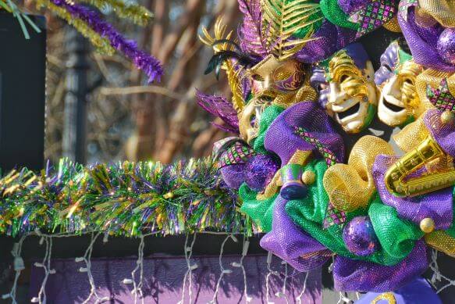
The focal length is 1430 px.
- the purple feather at x=249, y=12 range from camera: 2.73 meters
